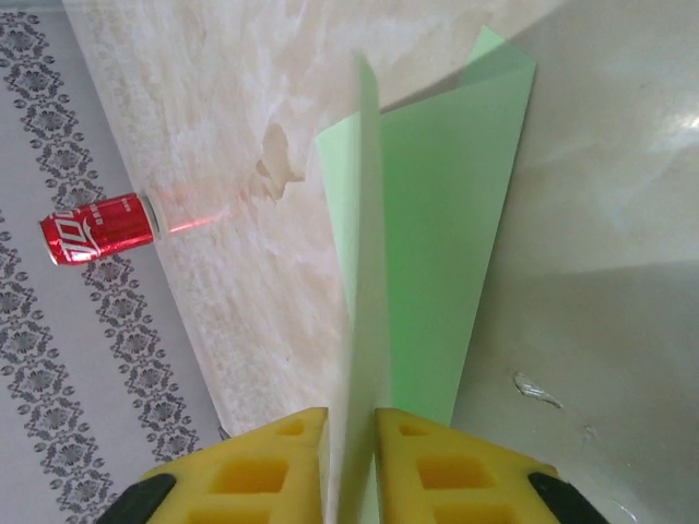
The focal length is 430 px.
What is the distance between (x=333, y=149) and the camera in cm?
13.8

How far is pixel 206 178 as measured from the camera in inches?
10.85

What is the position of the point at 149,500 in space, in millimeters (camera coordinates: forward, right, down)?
(58, -27, 32)

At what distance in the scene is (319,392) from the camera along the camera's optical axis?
22.8 cm

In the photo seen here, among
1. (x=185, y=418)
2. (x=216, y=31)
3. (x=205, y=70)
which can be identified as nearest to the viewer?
(x=216, y=31)

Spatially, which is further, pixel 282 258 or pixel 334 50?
pixel 282 258

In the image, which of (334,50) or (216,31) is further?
(216,31)

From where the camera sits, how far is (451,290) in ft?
0.351

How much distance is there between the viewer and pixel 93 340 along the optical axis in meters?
0.640

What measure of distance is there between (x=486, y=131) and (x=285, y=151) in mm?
97

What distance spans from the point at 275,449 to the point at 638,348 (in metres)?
0.066

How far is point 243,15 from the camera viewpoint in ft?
0.526

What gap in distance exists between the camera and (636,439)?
83mm

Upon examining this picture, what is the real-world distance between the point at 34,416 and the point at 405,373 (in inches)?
26.84

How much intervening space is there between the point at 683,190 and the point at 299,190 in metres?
0.128

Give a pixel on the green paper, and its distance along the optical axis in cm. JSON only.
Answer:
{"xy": [437, 251], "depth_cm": 10.7}

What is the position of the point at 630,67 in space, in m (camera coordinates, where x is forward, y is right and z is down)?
(0.063, 0.042, -0.030)

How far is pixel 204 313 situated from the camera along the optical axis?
45.9 centimetres
